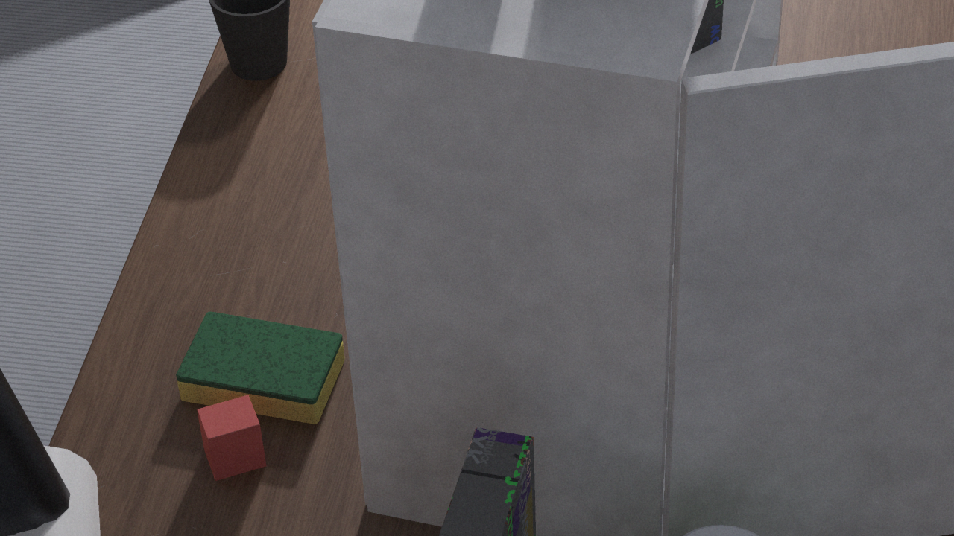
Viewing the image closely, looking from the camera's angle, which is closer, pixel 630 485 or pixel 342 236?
pixel 342 236

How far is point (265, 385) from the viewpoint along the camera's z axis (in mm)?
1524

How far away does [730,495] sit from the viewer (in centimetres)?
136.9

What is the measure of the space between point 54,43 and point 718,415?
6.567 ft

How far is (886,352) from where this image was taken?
129.9 centimetres

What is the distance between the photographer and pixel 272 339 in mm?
1557

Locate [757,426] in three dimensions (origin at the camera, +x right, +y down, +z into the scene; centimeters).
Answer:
(17.5, 9.9, 132.7)

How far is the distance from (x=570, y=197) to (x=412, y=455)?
10.97 inches

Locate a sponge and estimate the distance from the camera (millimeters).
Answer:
(261,366), 1538 millimeters

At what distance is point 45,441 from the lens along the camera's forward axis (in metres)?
2.553

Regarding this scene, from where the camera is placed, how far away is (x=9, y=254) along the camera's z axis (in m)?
2.791

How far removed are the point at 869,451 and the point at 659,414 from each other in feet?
0.481

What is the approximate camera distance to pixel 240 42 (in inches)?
70.20

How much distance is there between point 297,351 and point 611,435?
11.75 inches

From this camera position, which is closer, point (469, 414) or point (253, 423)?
point (469, 414)

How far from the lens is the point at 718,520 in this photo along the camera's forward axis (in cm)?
138.5

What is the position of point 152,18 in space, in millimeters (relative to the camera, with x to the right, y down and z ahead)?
(-480, -369, 3147)

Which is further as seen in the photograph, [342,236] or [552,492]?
[552,492]
